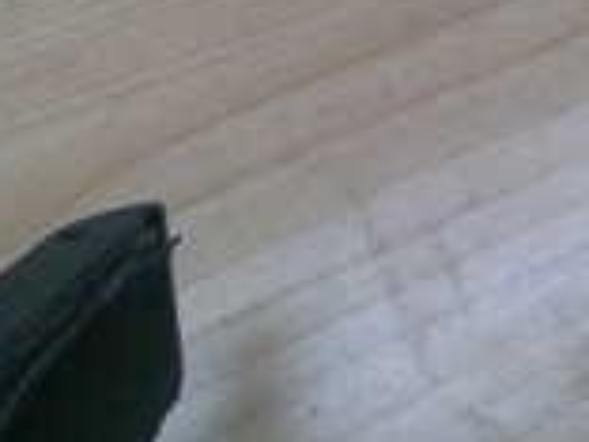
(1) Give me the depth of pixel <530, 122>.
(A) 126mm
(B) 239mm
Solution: A
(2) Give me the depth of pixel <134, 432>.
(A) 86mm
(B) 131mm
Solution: A
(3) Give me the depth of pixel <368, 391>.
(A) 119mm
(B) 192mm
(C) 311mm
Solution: A
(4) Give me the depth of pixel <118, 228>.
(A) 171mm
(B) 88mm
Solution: B
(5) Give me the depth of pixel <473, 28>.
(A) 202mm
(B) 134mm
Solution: B
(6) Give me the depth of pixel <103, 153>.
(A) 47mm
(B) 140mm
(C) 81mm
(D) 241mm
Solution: B
